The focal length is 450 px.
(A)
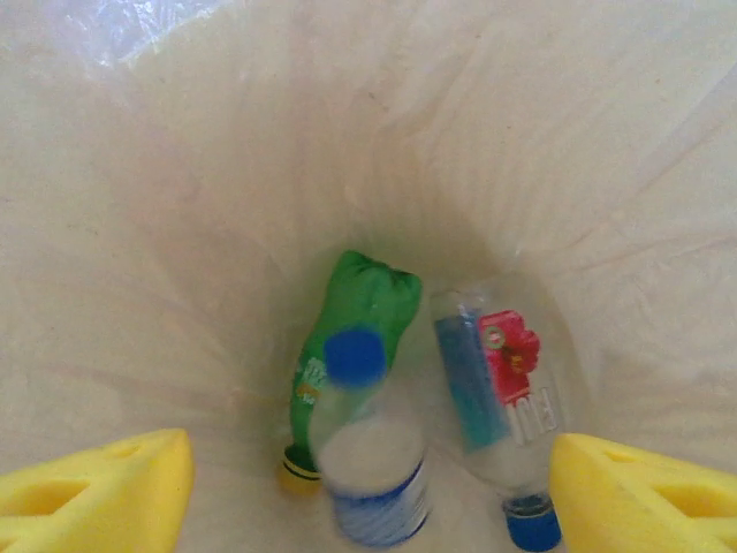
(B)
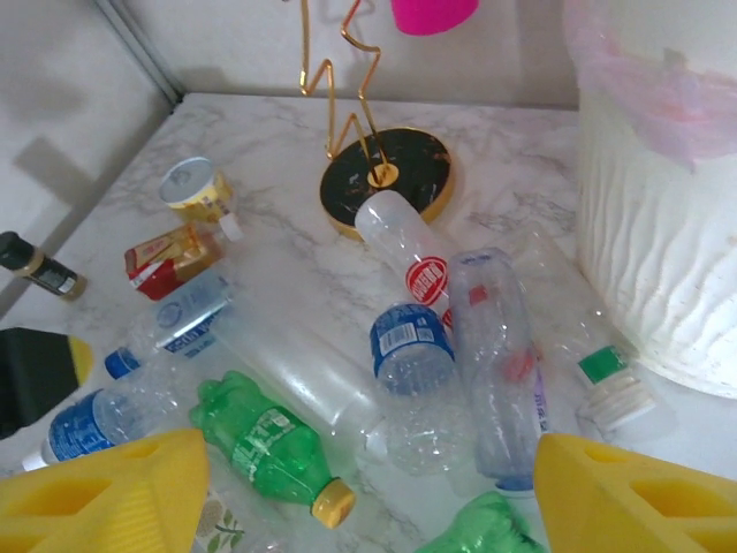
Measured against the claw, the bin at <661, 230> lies right.
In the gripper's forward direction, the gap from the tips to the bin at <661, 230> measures 14.5 cm.
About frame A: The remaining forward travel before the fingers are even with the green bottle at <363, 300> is 18.5 cm.
